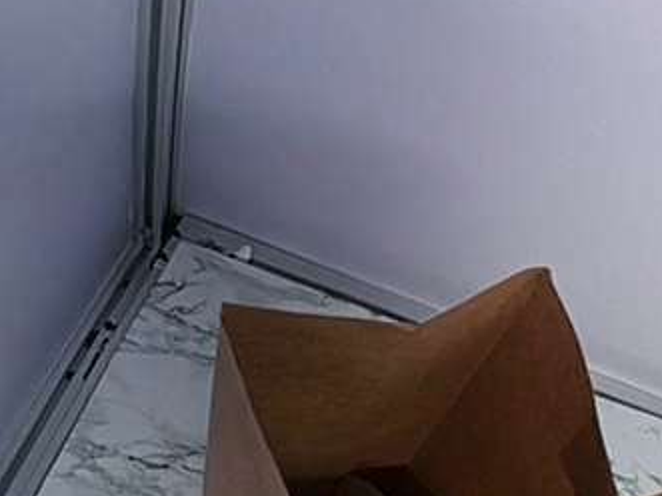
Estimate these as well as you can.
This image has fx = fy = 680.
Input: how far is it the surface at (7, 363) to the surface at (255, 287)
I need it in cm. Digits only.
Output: 22.6
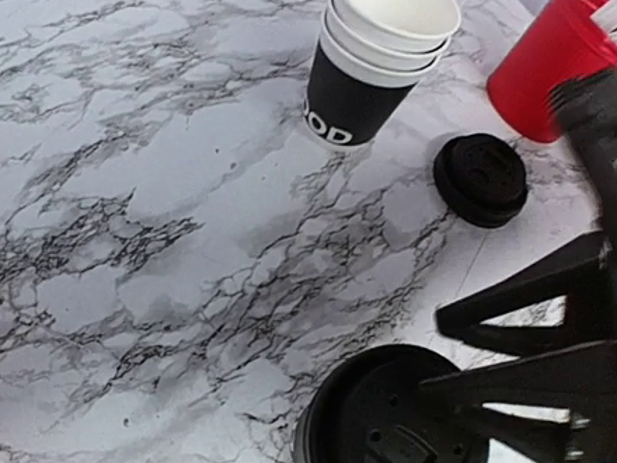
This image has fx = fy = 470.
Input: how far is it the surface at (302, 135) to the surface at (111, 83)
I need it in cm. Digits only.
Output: 16.9
